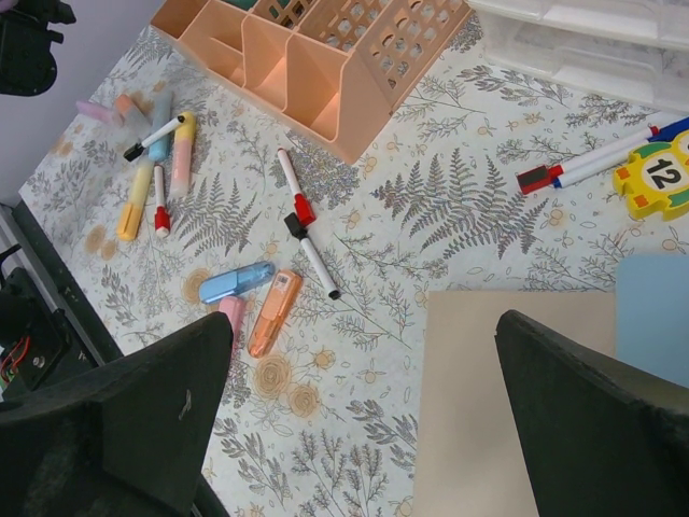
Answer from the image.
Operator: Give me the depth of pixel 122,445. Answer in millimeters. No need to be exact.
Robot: 85 millimetres
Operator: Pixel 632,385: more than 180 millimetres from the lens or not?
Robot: no
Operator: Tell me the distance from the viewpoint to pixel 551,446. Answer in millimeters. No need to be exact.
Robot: 104 millimetres
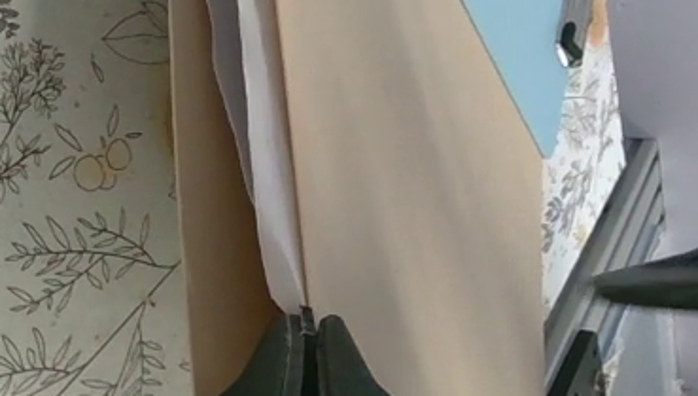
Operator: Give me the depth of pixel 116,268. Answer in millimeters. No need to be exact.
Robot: 211 millimetres
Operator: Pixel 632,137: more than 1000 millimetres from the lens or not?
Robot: no
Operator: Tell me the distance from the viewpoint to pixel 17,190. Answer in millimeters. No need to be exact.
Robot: 186 millimetres
